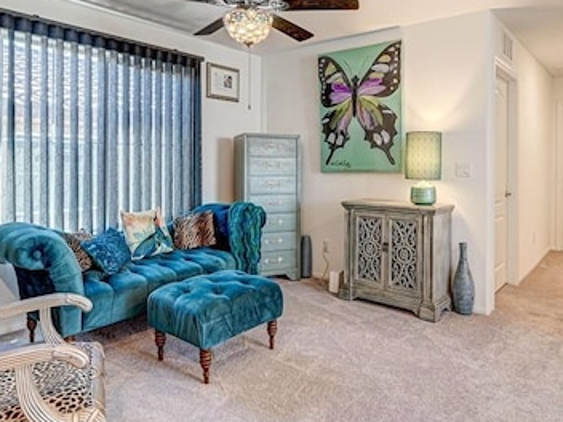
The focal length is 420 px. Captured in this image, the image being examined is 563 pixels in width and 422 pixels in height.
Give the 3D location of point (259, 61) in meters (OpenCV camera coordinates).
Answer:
(-0.25, -1.79, 4.91)

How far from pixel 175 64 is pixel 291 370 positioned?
9.53 feet

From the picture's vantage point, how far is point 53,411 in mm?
1478

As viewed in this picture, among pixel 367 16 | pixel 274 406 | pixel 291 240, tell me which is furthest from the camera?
pixel 291 240

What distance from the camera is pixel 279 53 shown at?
4750mm

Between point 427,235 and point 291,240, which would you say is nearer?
point 427,235

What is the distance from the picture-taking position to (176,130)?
4074mm

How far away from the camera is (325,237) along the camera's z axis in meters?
4.59

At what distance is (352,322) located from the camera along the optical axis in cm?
337

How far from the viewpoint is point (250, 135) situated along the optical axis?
428cm

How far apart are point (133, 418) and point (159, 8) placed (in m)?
2.99

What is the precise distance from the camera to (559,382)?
240 cm

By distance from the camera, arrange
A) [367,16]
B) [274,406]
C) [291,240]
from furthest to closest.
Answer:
1. [291,240]
2. [367,16]
3. [274,406]

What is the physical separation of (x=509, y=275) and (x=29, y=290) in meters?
4.17

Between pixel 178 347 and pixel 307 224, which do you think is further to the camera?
pixel 307 224

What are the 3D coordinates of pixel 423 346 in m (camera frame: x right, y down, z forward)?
(0.97, 0.90, 2.93)

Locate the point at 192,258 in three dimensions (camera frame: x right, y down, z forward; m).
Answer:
(-0.69, 0.35, 3.51)

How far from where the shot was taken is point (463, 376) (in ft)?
8.24

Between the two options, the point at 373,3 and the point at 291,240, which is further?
the point at 291,240

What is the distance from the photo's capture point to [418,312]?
342cm

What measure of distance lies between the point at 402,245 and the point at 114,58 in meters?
2.87

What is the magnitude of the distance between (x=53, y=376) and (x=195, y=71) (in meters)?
3.16

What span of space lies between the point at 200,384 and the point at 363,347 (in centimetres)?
108
